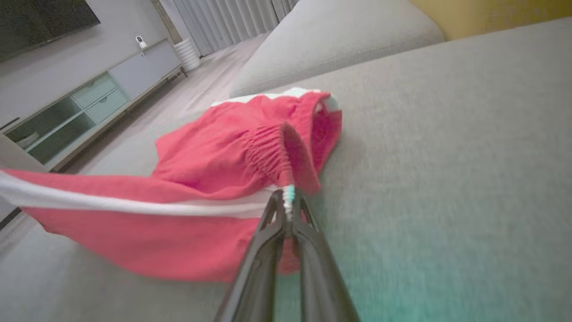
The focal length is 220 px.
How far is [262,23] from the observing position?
3246 millimetres

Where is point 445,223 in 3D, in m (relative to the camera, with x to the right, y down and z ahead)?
(0.089, 0.025, 0.121)

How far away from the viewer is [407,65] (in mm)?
259

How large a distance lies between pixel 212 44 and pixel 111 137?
2.411 metres

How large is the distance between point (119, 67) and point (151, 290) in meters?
2.711

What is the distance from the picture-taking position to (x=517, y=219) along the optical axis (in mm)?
109

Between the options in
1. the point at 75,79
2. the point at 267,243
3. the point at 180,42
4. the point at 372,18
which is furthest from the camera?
the point at 180,42

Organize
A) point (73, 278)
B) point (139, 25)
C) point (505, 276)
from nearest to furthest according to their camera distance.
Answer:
point (505, 276) → point (73, 278) → point (139, 25)

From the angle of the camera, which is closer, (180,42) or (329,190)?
(329,190)

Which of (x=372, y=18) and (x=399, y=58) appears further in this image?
(x=372, y=18)

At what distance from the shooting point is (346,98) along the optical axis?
0.247 m

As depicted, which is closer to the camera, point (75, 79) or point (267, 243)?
point (267, 243)

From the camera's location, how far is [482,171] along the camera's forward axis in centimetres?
13.2

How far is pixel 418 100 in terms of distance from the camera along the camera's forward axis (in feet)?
0.647

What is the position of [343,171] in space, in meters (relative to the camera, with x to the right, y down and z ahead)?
(0.045, -0.006, 0.171)

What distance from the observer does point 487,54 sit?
0.720 feet

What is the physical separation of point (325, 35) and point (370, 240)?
0.590 m

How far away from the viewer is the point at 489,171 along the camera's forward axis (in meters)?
0.130

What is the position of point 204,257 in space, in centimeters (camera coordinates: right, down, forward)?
(-5.3, 5.1, 14.3)

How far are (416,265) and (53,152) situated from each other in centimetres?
242.6

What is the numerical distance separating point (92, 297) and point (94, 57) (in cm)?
294.1

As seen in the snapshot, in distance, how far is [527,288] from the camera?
92 mm

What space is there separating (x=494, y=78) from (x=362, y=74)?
0.451 ft
